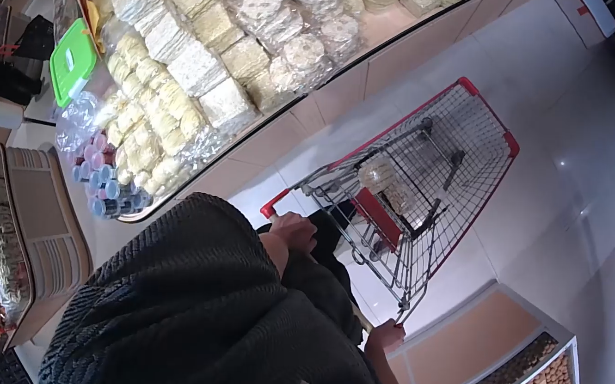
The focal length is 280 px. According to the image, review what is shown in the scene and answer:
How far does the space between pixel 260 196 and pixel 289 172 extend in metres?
0.225

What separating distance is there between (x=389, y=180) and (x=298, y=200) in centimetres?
64.6

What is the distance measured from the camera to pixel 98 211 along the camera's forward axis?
82.4 centimetres

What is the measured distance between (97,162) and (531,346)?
1890mm

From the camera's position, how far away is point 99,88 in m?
0.743

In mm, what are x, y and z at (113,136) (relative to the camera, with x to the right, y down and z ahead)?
(-655, -182, 783)

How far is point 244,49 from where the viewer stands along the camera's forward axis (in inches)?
30.20

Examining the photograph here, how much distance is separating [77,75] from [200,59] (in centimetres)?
47.6

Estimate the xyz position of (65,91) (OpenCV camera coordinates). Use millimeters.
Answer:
(-828, -330, 654)

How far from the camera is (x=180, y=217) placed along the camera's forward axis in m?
0.274

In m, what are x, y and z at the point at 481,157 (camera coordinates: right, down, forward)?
(0.751, -0.142, 1.047)

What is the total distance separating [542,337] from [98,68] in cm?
206.7

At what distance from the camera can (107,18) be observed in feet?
2.005

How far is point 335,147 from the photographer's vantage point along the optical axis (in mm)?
1756

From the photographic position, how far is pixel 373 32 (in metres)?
0.851

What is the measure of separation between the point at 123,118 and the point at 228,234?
76.6 centimetres

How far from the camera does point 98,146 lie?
0.782 meters

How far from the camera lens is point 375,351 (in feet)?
1.997
